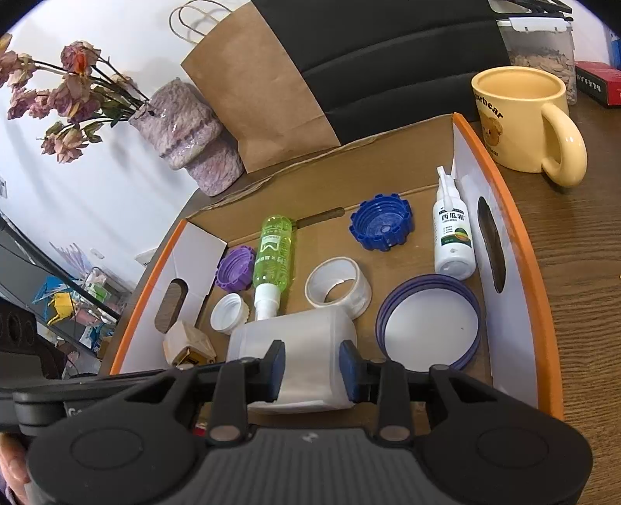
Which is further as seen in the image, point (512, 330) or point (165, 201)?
point (165, 201)

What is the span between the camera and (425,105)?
0.286 metres

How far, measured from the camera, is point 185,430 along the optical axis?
0.053 meters

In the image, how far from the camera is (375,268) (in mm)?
229

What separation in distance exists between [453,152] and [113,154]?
34.23 inches

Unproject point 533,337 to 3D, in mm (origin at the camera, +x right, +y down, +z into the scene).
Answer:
(85, 22, 85)

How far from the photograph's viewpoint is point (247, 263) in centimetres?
28.9

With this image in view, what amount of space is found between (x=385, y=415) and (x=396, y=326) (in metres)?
0.129

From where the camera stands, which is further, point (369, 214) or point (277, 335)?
point (369, 214)

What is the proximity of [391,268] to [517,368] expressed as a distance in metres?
0.134

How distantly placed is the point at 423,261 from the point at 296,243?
0.452ft

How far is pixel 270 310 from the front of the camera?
0.237 m

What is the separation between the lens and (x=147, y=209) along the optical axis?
84.2 centimetres

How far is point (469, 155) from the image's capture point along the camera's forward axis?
6.55 inches

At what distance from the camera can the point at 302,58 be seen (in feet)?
0.918

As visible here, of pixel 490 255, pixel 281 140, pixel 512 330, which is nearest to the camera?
pixel 512 330

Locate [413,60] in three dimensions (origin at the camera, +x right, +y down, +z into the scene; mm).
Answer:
(115, -249, 242)
